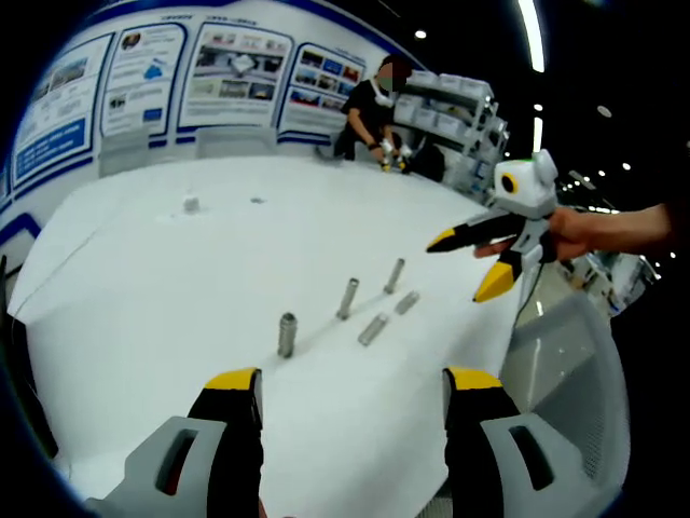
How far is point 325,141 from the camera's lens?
243.6 centimetres

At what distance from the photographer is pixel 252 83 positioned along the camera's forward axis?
146.1cm

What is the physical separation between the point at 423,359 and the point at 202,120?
2.231 metres

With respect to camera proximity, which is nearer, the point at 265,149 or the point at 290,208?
the point at 290,208

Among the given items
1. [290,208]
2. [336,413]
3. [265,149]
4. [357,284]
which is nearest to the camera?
[336,413]

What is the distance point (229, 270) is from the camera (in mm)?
295

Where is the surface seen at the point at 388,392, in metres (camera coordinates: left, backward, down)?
(-0.041, -0.207, 0.132)

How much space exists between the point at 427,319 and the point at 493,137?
3529 millimetres

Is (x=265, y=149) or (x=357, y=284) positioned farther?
(x=265, y=149)

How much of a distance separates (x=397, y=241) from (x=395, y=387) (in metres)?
0.357

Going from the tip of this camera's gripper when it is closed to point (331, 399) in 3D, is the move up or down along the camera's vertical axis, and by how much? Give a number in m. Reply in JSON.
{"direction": "down", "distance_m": 0.069}

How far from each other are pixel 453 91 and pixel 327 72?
136.4 centimetres

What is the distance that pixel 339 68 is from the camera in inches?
73.31

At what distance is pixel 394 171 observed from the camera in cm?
154.4

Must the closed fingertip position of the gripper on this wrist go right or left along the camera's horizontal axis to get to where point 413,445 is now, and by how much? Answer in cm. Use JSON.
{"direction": "right", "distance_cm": 5.7}

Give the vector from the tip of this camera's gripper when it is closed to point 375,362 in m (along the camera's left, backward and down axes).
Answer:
(-0.026, -0.121, 0.050)

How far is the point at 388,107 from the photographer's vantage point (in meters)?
1.332

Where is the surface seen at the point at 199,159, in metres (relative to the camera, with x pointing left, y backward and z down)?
(0.665, -0.786, -0.470)

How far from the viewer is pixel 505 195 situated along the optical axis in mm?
224

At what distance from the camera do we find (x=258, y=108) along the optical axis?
1.674 m

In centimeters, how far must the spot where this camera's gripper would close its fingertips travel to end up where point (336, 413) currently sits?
10.1

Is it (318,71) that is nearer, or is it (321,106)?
(318,71)

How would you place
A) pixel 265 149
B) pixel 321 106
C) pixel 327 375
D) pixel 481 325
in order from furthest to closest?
pixel 321 106 → pixel 265 149 → pixel 481 325 → pixel 327 375

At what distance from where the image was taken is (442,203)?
3.456 feet

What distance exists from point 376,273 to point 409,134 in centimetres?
355.6

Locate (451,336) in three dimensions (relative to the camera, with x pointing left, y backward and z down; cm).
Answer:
(-14.8, -29.6, 10.3)

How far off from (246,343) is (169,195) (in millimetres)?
490
